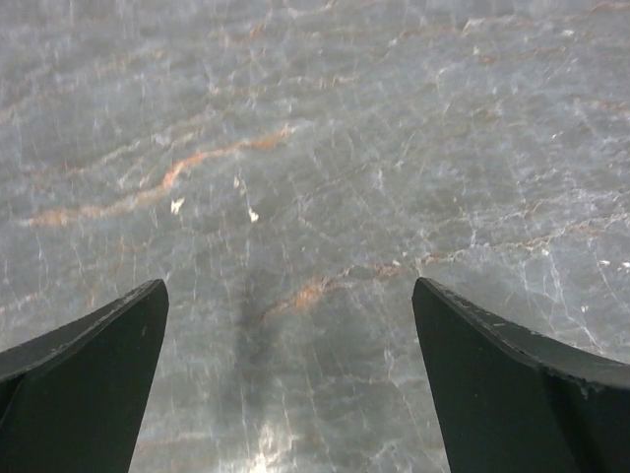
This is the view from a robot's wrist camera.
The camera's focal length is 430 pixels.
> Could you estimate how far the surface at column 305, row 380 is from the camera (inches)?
8.6 in
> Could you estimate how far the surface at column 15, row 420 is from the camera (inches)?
2.6 in
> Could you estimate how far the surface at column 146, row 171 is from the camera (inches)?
10.3 in
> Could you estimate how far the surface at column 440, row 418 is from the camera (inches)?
5.0 in
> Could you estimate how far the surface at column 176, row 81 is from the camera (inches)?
11.1 in
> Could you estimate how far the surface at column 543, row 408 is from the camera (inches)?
3.0 in
